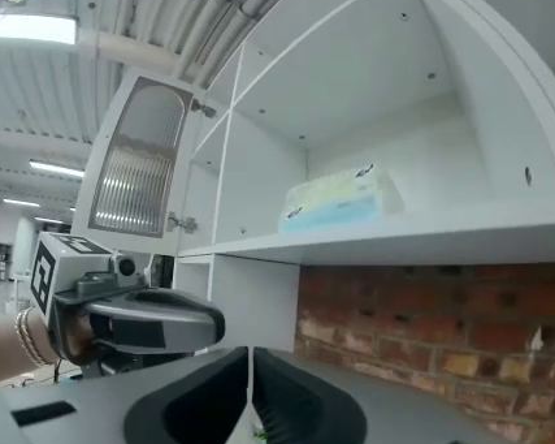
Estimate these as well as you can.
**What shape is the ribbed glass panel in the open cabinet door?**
A tall panel with an arched top

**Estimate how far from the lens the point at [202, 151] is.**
Approx. 22.4 inches

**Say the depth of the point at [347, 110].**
Approx. 15.8 inches

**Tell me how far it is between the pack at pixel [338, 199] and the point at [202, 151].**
Approx. 19.7 inches

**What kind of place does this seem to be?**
It looks like a large indoor workspace with exposed ceiling pipes and strip lights.

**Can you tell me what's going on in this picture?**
A low, wide-angle view looks up at a white cabinet holding a soft plastic-wrapped pack, with an open door, a brick-patterned wall below, and a person's wrist beside a grey gripper device on the left.

